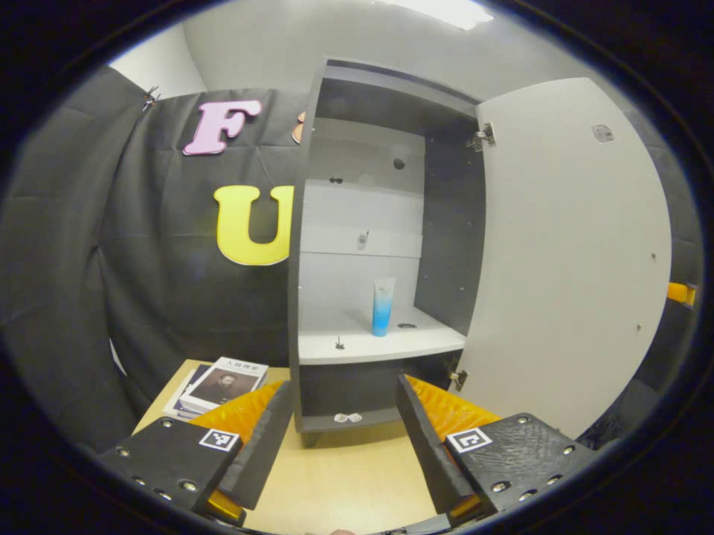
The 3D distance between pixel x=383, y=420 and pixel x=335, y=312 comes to 14 in.
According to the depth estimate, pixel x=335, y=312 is 25 in from the camera.
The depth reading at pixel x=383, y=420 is 17 in.
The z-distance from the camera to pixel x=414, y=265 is 29 in.
